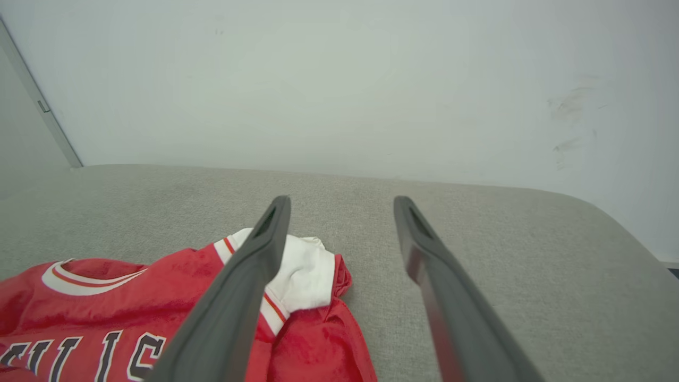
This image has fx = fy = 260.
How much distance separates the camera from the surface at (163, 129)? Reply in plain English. About 70.5 centimetres.
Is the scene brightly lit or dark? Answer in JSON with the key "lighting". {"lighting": "brightly lit"}
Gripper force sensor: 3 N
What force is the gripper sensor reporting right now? 3 N
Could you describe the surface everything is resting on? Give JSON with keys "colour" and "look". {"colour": "grey", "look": "flat with a fine speckled texture"}
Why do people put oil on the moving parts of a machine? Oil reduces friction and wear between the moving parts.
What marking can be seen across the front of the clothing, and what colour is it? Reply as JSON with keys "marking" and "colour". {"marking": "large outlined letters", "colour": "white"}
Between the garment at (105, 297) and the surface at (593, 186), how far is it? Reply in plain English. Around 88.2 centimetres.
